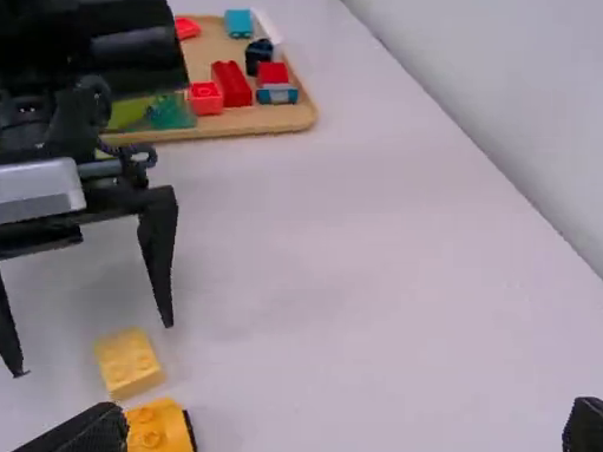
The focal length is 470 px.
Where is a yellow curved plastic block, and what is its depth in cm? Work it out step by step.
Pixel: (130, 368)
Edge pixels: (115, 332), (139, 391)
Size in pixels = √((139 − 115)² + (391 − 332)²) = 64 px
Actual size ≈ 4.1 cm
Distance = focal length × actual size / size in pixels = 470 × 4.1 / 64 = 30.1 cm
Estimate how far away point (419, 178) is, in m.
0.508
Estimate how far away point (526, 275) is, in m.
0.439
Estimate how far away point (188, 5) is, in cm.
68.3
